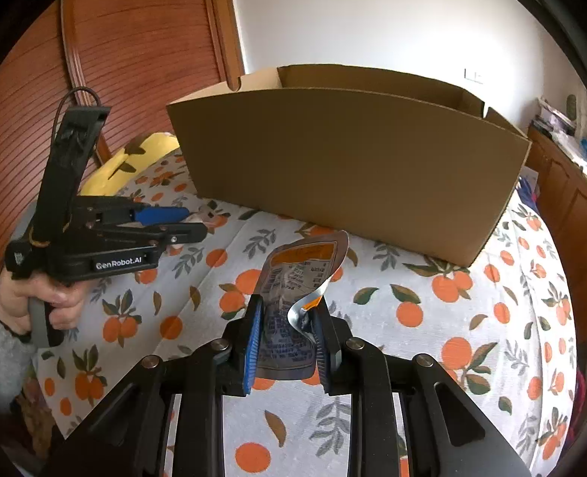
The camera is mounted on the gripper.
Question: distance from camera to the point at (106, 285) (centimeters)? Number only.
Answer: 17.9

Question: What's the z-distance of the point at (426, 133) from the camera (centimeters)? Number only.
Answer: 10.8

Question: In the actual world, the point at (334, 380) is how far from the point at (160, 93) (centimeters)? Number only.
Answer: 98.9

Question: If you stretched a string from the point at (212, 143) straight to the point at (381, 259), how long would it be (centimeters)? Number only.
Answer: 18.0

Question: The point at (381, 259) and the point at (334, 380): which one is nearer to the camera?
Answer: point at (334, 380)

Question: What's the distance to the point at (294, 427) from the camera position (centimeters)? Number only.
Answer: 10.0

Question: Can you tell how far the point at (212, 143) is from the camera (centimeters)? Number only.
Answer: 19.1

